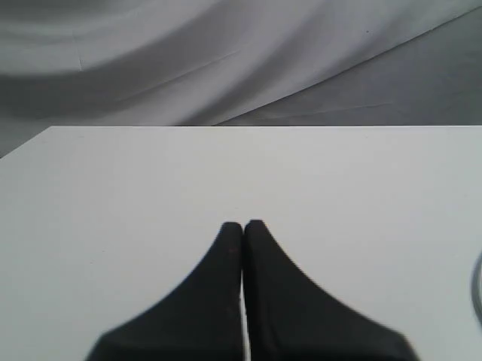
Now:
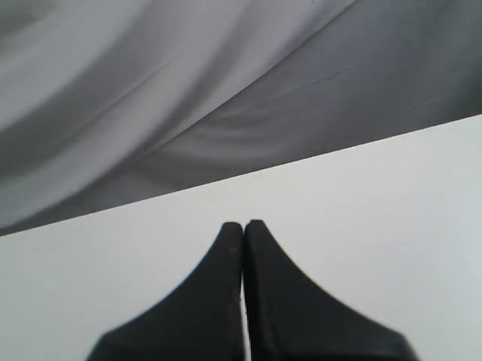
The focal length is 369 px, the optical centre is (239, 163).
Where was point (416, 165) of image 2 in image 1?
[413, 134]
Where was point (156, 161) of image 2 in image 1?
hidden
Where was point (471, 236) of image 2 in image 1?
[439, 179]
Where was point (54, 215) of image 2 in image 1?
hidden
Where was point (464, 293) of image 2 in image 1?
[413, 208]
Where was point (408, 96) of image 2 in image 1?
hidden
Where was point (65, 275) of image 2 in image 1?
[88, 149]
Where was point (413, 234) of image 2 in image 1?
[387, 170]
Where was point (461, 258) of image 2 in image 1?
[422, 189]
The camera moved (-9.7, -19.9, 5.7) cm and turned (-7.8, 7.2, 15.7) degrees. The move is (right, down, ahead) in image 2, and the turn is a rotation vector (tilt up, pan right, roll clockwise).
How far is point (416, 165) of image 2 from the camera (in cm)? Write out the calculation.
Match in image 1: (413, 134)
Lens distortion: small
With the camera's turn undone = (413, 134) rotated by (7.8, -7.2, -15.7) degrees = (343, 46)
Disparity in y = 46 - 165 = -119 px
Pixels from centre = 46 - 163 = -117 px
Depth = (focal length * move down - pixels from centre * move ahead) / disparity = (369 * (-19.9) - (-117) * 5.7) / (-119) = (-7343.1 - (-666.9)) / (-119) = -6676.2 / (-119) = 56.1 cm
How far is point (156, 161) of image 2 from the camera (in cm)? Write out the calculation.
Match in image 1: hidden, so can't triangulate
Depth by eye ~ 112.4 cm
